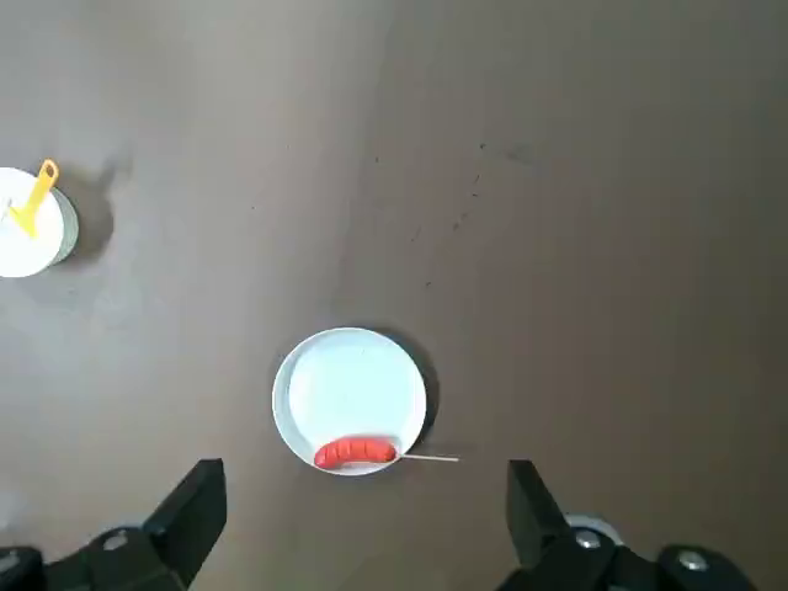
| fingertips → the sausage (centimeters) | 43 |
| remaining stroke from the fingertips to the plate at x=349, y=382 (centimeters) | 42 |
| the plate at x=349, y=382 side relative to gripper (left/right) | left |
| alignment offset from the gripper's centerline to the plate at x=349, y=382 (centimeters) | left by 5 / down by 10 |
